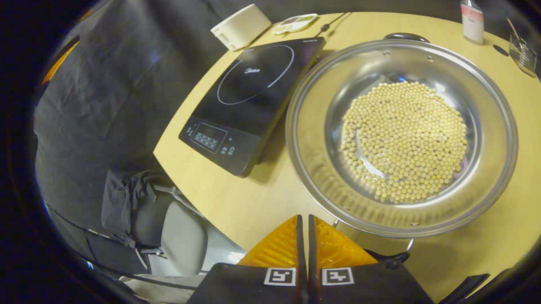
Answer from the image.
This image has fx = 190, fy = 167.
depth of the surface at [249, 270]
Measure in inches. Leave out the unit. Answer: 2.6
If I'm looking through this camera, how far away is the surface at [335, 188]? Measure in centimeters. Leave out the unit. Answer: 18.1
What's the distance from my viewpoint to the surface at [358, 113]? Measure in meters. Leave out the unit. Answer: 0.227
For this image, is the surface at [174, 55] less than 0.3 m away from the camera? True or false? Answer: False
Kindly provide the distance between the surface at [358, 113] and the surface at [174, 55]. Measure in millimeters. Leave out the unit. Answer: 838
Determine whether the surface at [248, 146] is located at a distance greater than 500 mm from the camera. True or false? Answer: False
